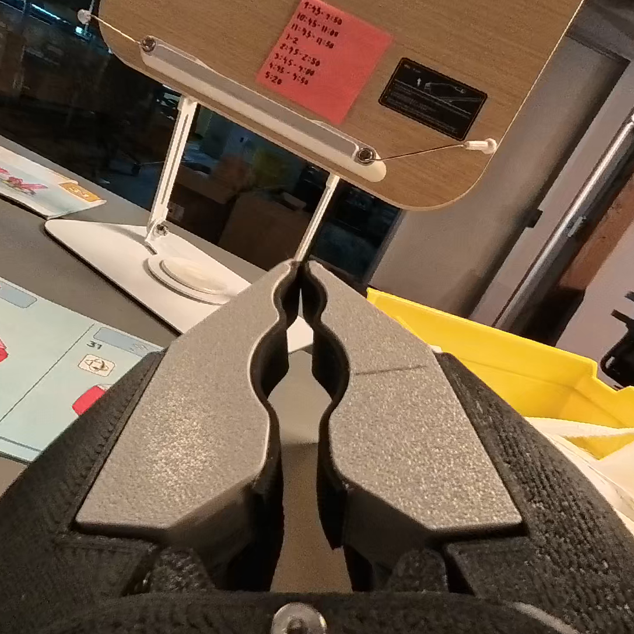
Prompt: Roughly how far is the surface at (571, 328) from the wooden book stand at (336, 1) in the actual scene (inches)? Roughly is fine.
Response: 178

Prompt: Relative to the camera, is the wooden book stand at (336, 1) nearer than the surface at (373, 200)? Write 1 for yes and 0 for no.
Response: 1

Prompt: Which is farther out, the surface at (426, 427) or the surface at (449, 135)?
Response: surface at (449, 135)

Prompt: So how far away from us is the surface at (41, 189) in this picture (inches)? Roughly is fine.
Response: 18

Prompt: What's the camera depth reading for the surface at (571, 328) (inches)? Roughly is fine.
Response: 168

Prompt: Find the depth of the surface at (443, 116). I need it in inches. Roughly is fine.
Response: 14

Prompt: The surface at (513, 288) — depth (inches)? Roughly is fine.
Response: 166

